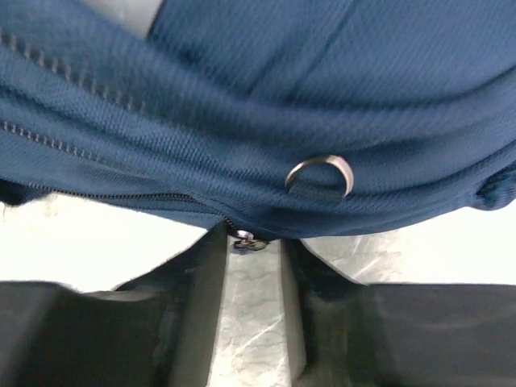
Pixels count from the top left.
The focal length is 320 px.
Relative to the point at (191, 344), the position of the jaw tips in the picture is higher.
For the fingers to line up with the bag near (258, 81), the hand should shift 4 mm to the right.
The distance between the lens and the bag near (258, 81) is 64 mm.
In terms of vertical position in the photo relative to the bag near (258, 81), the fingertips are further down.
